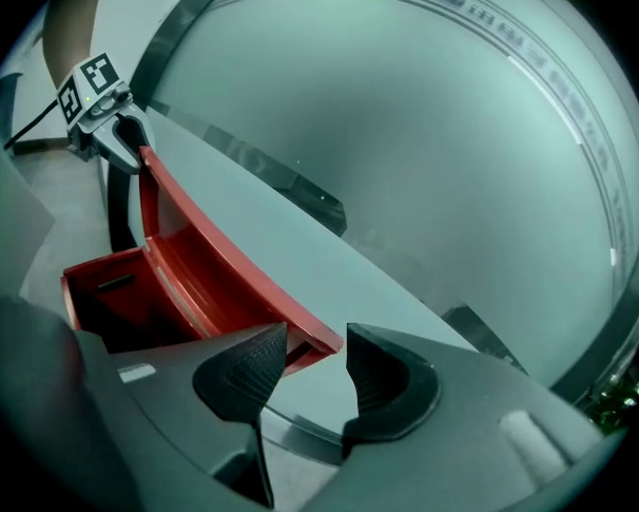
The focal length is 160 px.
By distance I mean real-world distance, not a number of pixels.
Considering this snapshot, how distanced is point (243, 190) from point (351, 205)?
0.180m

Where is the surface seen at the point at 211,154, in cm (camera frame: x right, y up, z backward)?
(-20.9, 19.4, -23.7)

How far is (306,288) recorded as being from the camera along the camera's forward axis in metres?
0.255

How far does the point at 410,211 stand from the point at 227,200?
0.294 m

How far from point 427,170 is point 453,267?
13.4 centimetres

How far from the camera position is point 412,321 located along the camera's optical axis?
0.221 metres

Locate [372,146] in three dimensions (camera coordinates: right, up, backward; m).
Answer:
(0.068, 0.136, -0.169)

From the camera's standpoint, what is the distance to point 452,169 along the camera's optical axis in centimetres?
14.8

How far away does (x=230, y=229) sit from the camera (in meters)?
0.267

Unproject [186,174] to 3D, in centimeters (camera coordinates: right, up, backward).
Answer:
(-30.5, 18.1, -27.1)

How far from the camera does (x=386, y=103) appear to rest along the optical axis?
144 mm

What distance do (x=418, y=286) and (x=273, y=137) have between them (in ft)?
0.997

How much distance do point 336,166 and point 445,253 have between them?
18.6 cm

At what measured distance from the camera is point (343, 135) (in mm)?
174

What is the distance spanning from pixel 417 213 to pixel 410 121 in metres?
0.119

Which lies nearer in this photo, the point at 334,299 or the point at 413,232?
the point at 413,232

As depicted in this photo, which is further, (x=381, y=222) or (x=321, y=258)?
(x=321, y=258)

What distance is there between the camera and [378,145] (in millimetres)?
166

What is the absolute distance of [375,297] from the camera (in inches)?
8.93

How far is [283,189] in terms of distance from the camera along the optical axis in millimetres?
218

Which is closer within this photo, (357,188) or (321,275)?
(357,188)
